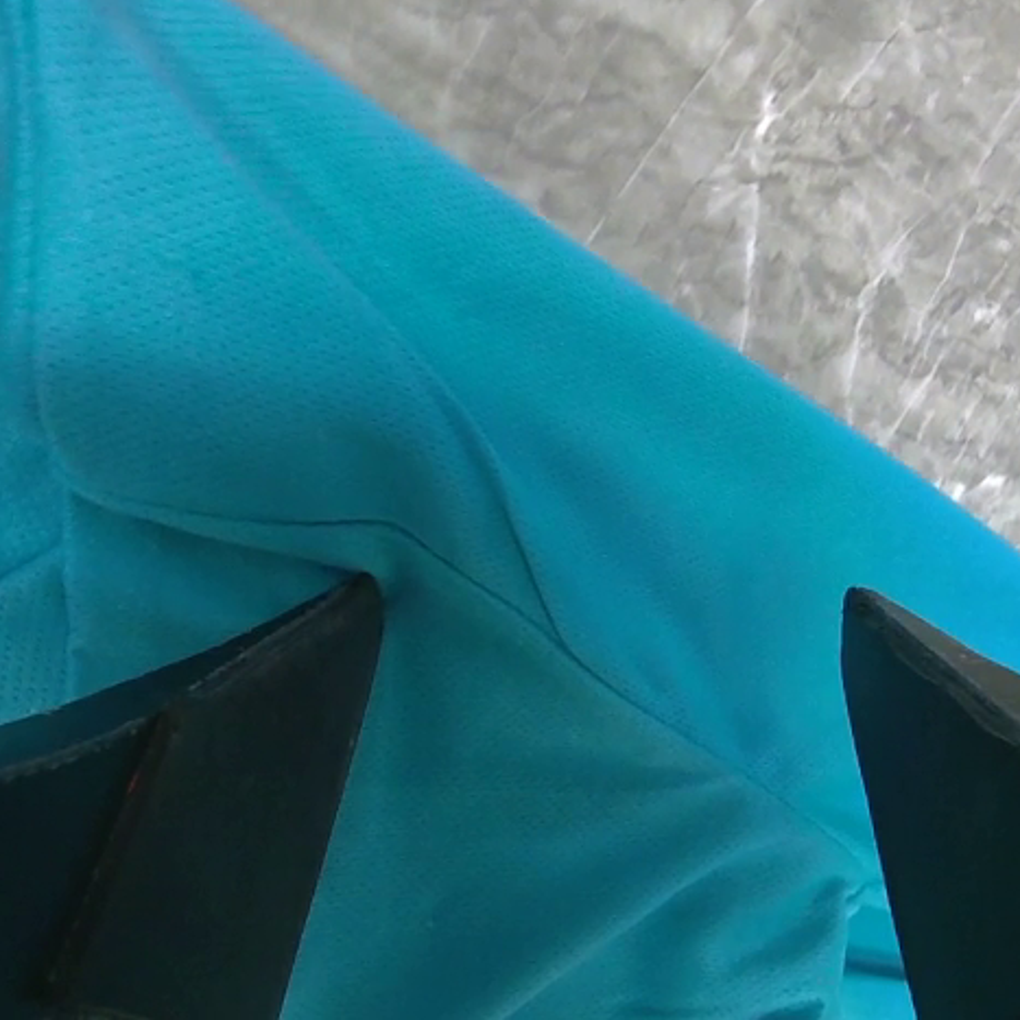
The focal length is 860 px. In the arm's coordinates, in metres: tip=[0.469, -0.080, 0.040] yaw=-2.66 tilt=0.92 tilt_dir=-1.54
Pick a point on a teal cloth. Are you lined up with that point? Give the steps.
Teal cloth: pixel (265, 354)
Going straight down, the gripper lands at: (559, 585)
Gap right in the image ≈ -0.052 m
Gap up in the image ≈ 0.042 m
Image right, in the arm's axes = (cos(yaw), sin(yaw)) = (cos(-2.66), sin(-2.66)) = (-0.886, -0.463)
Image up, in the arm's axes = (-sin(yaw), cos(yaw)) = (0.463, -0.886)
Move = gap right × image right + gap up × image up = -0.052 × (-0.886, -0.463) + 0.042 × (0.463, -0.886) = (0.066, -0.013) m
Target = tip + move = (0.469, -0.080) + (0.066, -0.013) = (0.535, -0.093) m
Length of the move = √(0.066² + (-0.013)²) = 0.067 m
Lined up (within 0.02 m)? 0.067 ≥ 0.02, so no
